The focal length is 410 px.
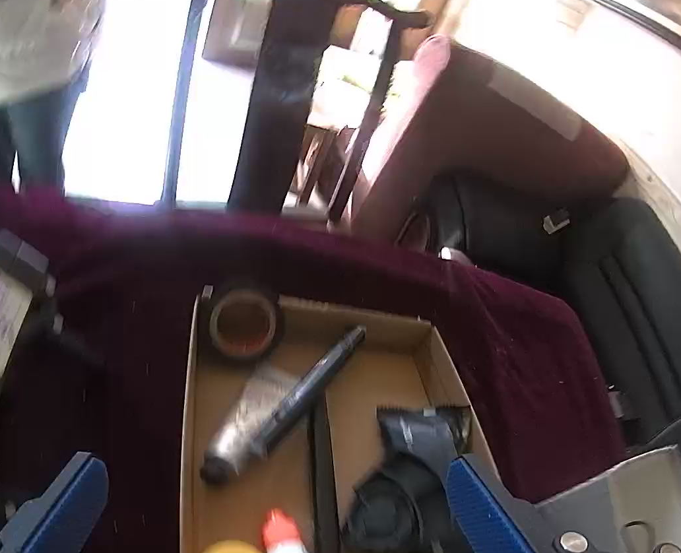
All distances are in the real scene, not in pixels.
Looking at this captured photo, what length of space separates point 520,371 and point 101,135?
198.9cm

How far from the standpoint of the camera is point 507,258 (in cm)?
126.9

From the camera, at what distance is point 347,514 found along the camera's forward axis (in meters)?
0.225

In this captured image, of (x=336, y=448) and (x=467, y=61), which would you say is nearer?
(x=336, y=448)

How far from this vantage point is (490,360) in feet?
1.353

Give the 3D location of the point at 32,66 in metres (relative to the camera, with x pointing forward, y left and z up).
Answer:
(0.469, 0.486, 0.385)

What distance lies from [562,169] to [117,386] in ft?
5.026

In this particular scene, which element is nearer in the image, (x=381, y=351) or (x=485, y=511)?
(x=485, y=511)

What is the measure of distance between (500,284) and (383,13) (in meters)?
0.526

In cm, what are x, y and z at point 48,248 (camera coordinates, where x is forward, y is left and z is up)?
(28.6, 24.8, 3.4)

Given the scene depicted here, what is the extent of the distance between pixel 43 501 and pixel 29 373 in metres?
0.220

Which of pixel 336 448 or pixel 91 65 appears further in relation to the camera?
pixel 91 65

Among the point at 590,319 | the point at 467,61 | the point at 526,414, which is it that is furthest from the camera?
the point at 590,319

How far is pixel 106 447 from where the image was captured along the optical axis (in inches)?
8.46

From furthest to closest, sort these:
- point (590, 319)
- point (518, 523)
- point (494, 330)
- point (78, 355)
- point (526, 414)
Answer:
point (590, 319)
point (494, 330)
point (526, 414)
point (78, 355)
point (518, 523)

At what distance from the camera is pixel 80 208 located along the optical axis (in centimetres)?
32.6

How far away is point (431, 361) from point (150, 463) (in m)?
0.242

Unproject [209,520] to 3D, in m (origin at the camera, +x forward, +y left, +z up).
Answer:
(0.197, 0.074, -0.142)

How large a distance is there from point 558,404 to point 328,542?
34.5cm

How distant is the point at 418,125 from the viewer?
1.220 m

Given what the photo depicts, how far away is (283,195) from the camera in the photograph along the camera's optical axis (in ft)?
2.750

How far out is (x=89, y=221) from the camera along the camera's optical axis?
319mm

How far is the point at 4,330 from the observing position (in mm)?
117
